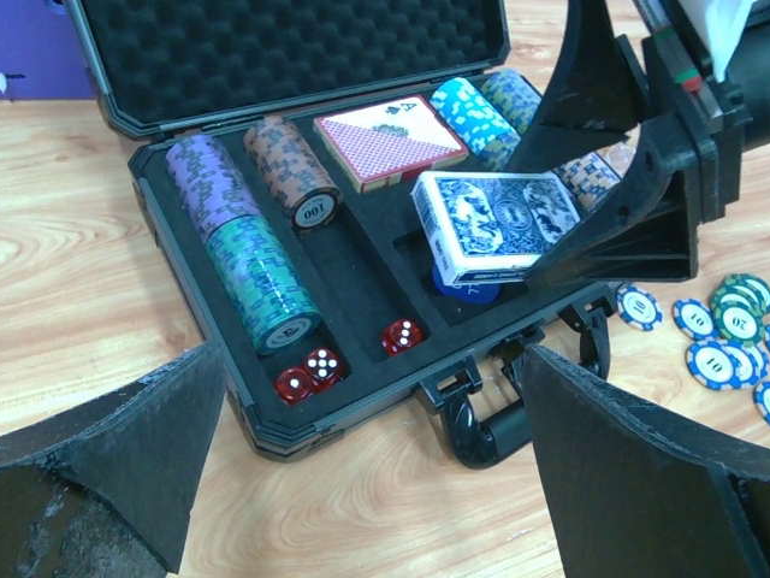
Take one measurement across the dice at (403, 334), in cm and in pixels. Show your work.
Actual size ≈ 2.3 cm
Edges: (382, 347), (417, 326)
Size in pixels = sqrt((417 - 382)^2 + (347 - 326)^2) = 41 px
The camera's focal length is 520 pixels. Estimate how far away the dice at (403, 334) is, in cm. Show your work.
Depth = focal length * actual size / size in pixels = 520 * 2.3 / 41 = 29.2 cm
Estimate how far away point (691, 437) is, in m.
0.084
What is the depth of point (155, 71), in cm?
33.2
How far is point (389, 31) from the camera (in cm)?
41.4
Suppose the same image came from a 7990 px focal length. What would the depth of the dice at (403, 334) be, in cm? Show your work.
Depth = focal length * actual size / size in pixels = 7990 * 2.3 / 41 = 448.2 cm
